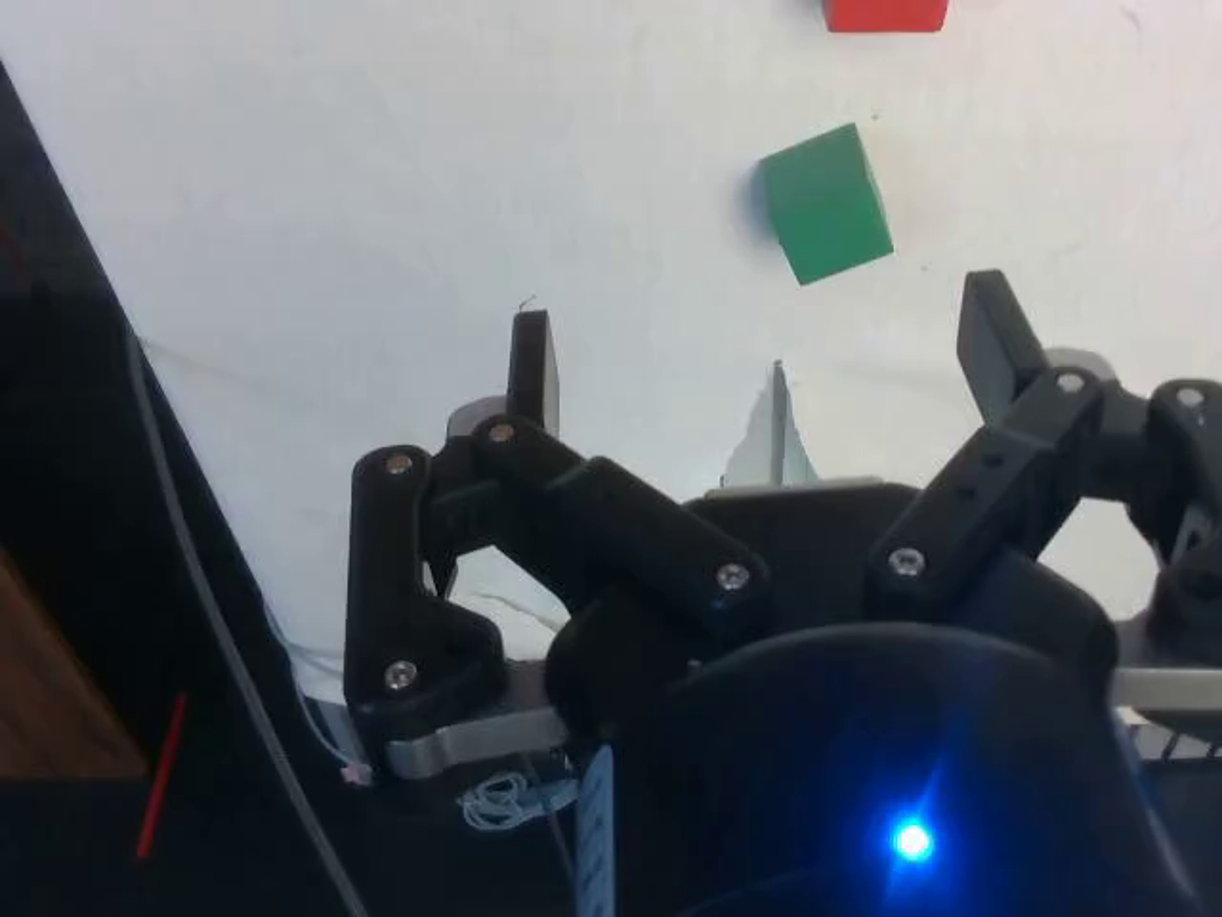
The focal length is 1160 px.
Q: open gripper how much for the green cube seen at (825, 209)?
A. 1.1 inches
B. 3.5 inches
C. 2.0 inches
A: C
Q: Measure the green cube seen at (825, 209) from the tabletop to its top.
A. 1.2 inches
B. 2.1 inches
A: B
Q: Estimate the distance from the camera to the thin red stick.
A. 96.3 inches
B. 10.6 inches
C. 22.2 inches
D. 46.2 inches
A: D
